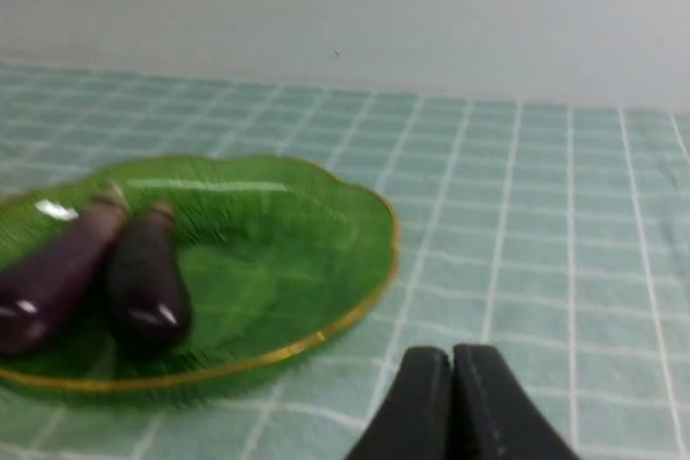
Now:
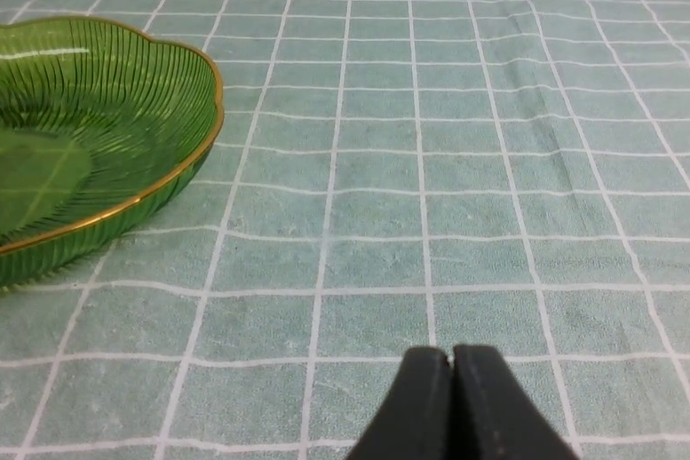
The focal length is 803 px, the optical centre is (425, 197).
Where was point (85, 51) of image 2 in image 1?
[282, 187]
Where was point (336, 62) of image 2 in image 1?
[497, 207]
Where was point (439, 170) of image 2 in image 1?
[589, 324]
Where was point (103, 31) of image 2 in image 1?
[298, 170]
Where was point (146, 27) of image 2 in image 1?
[332, 162]
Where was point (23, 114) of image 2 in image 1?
[223, 236]
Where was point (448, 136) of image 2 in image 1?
[600, 290]
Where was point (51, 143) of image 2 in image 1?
[244, 265]
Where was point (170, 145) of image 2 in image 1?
[345, 277]
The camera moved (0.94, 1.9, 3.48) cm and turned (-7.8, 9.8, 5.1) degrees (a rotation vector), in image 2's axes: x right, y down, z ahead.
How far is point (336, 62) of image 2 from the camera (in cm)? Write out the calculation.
Match in image 1: (497, 207)
Lens distortion: small
With the camera's turn undone = (497, 207) rotated by (7.8, -9.8, -5.1) degrees = (355, 97)
Shift in y = 97 − 62 = 35 px
Pixels from centre = 97 − 197 = -100 px
Depth = (focal length × move down − pixels from centre × move ahead) ÷ shift = (803 × 1.9 − (-100) × 3.48) ÷ 35 = (1525.7 − (-348)) ÷ 35 = 1873.7 ÷ 35 = 53.5 cm
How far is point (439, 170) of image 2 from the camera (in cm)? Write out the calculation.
Match in image 1: (589, 324)
Lens distortion: small
With the camera's turn undone = (589, 324) rotated by (7.8, -9.8, -5.1) degrees = (454, 204)
Shift in y = 204 − 170 = 34 px
Pixels from centre = 204 − 197 = 7 px
Depth = (focal length × move down − pixels from centre × move ahead) ÷ shift = (803 × 1.9 − 7 × 3.48) ÷ 34 = (1525.7 − 24.36) ÷ 34 = 1501.34 ÷ 34 = 44.2 cm
